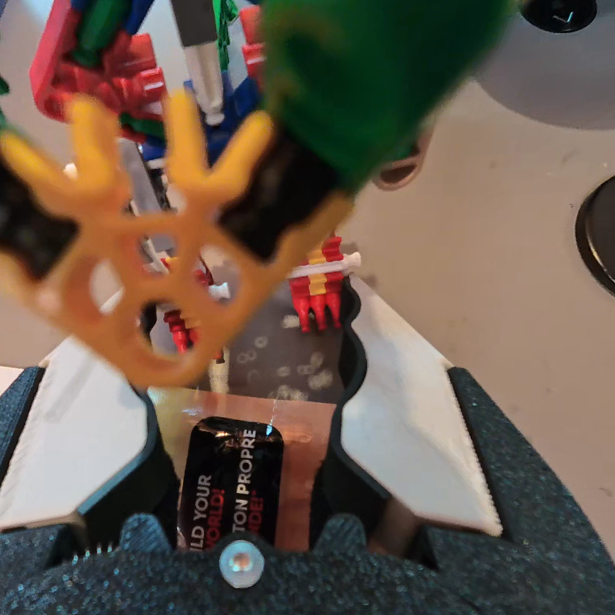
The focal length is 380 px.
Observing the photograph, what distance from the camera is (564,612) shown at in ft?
0.179

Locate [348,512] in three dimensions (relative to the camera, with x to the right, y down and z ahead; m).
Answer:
(0.007, 0.039, 0.074)

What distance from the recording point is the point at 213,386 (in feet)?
0.469

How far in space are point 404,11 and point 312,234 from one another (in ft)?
0.072

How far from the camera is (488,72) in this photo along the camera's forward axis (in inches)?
7.74

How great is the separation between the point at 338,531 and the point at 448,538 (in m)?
0.017

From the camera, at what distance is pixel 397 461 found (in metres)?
0.071

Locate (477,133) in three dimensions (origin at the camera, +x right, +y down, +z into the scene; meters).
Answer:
(0.072, -0.076, 0.187)

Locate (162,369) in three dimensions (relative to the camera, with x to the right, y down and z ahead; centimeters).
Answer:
(-2.2, 0.9, 5.4)

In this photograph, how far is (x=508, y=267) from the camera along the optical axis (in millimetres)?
169

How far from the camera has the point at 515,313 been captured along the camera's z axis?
6.45 inches

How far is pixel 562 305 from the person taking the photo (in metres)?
0.166

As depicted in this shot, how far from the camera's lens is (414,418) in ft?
0.265

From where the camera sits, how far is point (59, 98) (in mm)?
63
